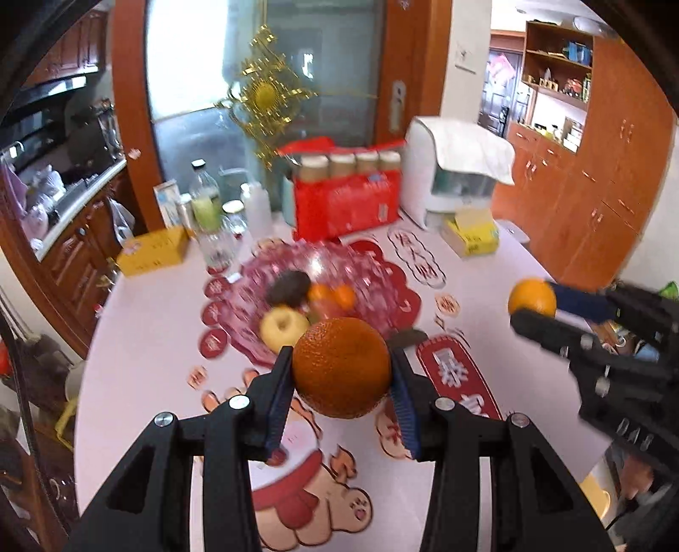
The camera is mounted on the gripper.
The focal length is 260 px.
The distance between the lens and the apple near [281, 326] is 0.35 m.
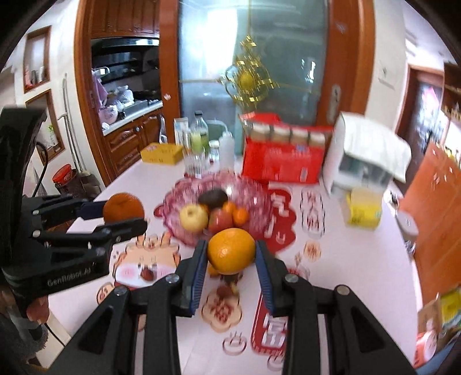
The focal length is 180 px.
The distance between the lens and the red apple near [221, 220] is 0.40 m.
